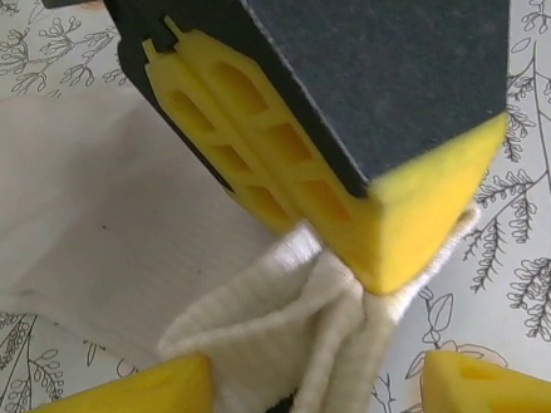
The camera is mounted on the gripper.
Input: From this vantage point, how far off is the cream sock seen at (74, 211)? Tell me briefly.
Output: I'd estimate 0.182 metres.
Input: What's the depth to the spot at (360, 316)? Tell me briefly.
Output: Approximately 0.089 metres.
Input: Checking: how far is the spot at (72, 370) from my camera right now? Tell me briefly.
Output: 0.149 metres from the camera.
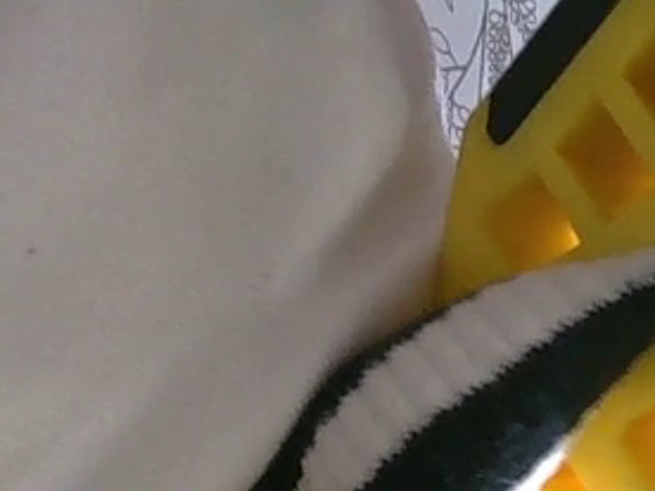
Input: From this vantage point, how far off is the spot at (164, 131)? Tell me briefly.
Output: I'd estimate 0.104 metres.
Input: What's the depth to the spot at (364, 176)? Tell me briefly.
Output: Approximately 0.125 metres.
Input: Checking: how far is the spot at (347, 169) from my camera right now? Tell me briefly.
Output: 0.123 metres from the camera.
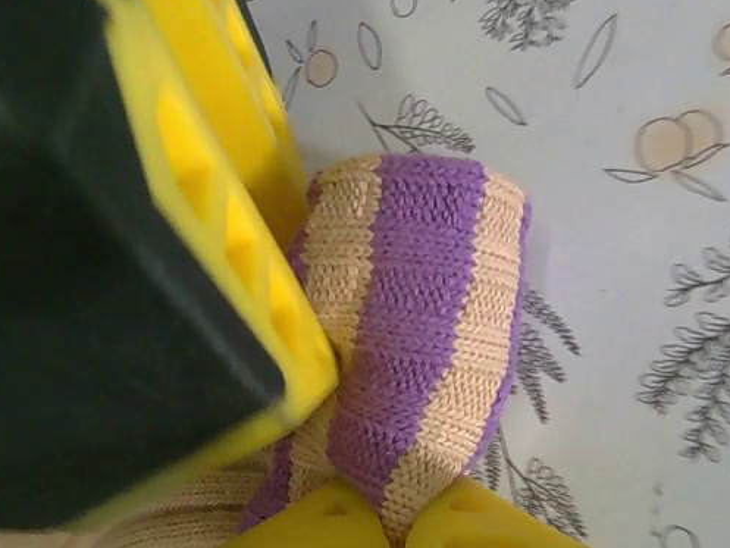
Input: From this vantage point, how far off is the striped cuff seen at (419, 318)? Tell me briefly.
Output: I'd estimate 0.079 metres.
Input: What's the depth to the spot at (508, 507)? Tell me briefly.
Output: Approximately 0.077 metres.
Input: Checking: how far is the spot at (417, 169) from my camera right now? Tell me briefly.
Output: 0.084 metres from the camera.
